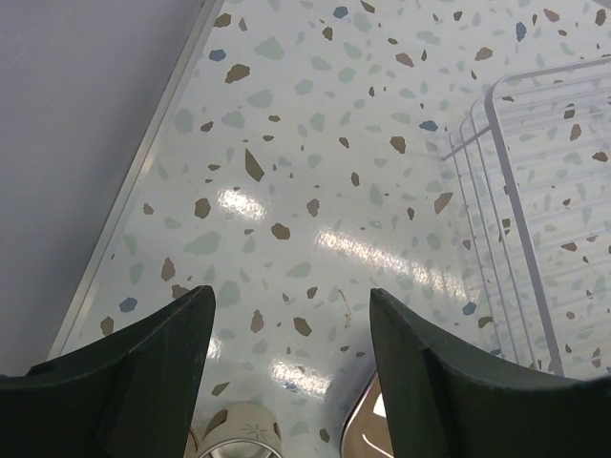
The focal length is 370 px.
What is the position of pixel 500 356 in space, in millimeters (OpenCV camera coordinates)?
(195, 128, 380)

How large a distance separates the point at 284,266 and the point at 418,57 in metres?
0.25

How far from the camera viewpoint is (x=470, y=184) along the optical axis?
384mm

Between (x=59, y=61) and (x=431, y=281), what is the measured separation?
34.8 centimetres

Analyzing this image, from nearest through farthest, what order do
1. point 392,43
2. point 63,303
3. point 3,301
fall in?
1. point 3,301
2. point 63,303
3. point 392,43

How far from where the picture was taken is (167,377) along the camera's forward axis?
0.10 m

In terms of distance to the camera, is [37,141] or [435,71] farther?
[435,71]

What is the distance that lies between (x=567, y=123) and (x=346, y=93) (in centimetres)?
24.9

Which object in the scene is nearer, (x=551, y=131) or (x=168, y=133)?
(x=168, y=133)

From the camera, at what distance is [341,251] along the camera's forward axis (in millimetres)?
362

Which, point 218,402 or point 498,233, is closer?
point 218,402

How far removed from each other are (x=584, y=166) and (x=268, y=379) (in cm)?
40.3

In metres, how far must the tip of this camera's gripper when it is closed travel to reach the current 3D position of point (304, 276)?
0.21

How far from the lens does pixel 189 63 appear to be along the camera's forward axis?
35.0cm

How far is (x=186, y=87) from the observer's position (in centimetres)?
34.9

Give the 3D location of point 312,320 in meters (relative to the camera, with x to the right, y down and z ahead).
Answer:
(0.001, 0.084, 0.354)

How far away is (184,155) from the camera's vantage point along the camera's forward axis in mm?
345

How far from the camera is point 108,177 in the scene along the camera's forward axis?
1.061ft

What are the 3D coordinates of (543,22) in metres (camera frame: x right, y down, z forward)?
(0.256, -0.231, 0.405)

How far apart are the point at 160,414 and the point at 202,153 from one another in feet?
0.95

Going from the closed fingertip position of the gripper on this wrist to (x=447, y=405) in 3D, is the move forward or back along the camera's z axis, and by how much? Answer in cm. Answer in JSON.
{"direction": "back", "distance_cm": 8.0}

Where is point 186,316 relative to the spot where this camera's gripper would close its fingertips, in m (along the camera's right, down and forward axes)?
(-0.030, 0.001, -0.036)

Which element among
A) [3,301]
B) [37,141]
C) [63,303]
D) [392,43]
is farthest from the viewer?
[392,43]

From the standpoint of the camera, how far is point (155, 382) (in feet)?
0.29

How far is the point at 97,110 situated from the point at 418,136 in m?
0.29

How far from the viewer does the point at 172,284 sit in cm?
33.8

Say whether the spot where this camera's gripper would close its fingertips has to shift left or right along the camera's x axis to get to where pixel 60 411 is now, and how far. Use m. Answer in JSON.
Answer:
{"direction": "left", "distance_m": 0.030}
